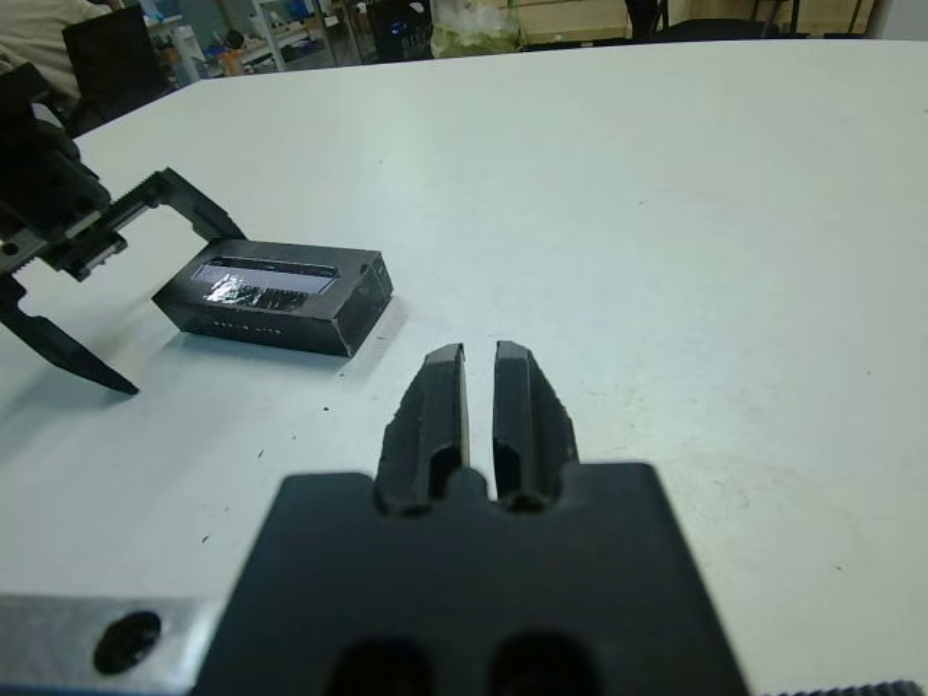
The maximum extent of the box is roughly 0.123 m.
